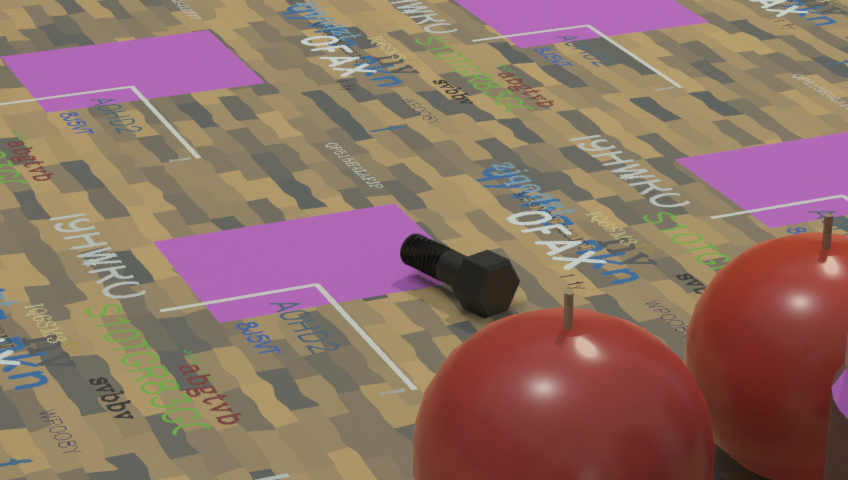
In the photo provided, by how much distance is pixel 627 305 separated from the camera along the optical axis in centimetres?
85.9

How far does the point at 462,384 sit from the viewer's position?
2.176 feet

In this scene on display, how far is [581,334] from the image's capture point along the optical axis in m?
0.67

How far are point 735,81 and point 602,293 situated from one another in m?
0.22

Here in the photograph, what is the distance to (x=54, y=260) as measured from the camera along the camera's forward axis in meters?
0.89

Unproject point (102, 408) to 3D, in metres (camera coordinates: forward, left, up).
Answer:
(0.786, 0.100, -0.052)

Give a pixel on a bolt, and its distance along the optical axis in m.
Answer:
(466, 276), 0.846 m

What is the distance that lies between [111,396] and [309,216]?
15.5 centimetres

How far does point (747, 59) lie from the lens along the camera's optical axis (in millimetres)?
1088

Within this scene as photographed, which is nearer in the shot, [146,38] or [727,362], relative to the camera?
[727,362]

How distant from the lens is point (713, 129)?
1012 mm

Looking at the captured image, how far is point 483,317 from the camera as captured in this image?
2.782ft

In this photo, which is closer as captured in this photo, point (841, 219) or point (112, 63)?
point (841, 219)

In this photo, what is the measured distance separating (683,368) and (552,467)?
5.4cm

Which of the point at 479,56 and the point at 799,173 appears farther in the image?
the point at 479,56

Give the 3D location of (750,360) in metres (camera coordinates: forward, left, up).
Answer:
(0.712, -0.092, -0.034)

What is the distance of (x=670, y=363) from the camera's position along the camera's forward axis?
670mm

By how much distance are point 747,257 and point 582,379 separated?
0.10 metres
